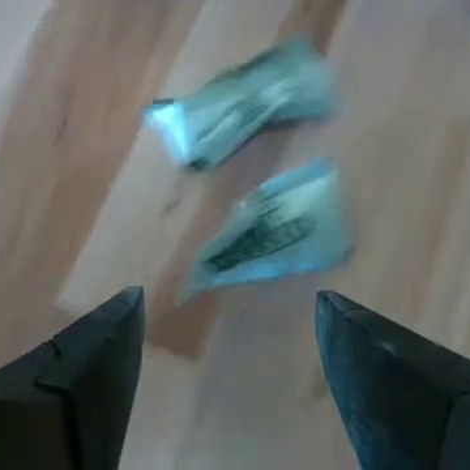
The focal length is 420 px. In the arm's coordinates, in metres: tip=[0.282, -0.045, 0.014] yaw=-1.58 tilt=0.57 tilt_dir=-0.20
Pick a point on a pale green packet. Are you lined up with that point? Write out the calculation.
Pale green packet: pixel (282, 236)
Where the gripper would land: (225, 315)
Error right in the image ≈ 0.016 m
Error up in the image ≈ 0.023 m
Image right, in the arm's axes = (cos(yaw), sin(yaw)) = (cos(-1.58), sin(-1.58)) = (-0.009, -1.000)
Image up, in the arm's axes = (-sin(yaw), cos(yaw)) = (1.000, -0.009)
Move = error right * image right + error up * image up = 0.016 * (-0.009, -1.000) + 0.023 * (1.000, -0.009) = (0.023, -0.016) m
Target = tip + move = (0.282, -0.045) + (0.023, -0.016) = (0.305, -0.061) m
Distance to move = sqrt(0.023^2 + (-0.016)^2) = 0.028 m
Lined up (within 0.02 m)? 0.028 >= 0.02, so no
